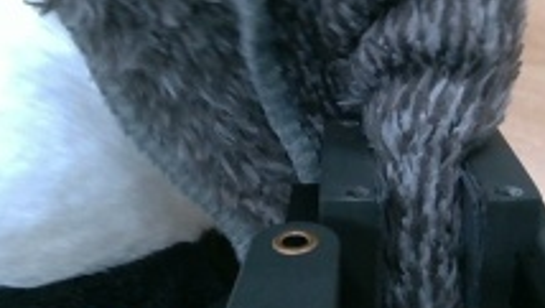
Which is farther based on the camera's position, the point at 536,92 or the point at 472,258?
the point at 536,92

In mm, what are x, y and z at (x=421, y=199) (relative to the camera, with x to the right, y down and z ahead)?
(22, 7, 80)

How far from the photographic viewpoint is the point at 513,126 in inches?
7.16

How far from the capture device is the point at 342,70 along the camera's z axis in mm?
90

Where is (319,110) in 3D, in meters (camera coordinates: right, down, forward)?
(0.008, -0.007, 0.095)

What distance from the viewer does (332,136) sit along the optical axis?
0.09m

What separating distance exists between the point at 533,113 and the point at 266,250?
0.14m

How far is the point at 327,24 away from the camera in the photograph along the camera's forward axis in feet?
0.29

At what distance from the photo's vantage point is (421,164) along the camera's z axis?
81mm

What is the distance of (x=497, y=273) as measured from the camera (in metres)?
0.07

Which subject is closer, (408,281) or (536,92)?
(408,281)

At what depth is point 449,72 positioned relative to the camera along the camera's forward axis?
8.3cm

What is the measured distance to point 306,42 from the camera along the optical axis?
91mm

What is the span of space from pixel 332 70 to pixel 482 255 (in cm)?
3.8

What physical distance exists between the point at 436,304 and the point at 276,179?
39mm

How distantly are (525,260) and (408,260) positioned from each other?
0.02 meters

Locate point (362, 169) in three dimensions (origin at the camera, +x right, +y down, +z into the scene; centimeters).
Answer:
(1.4, 0.2, 8.2)

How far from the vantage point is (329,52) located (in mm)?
90

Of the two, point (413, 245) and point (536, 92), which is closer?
point (413, 245)
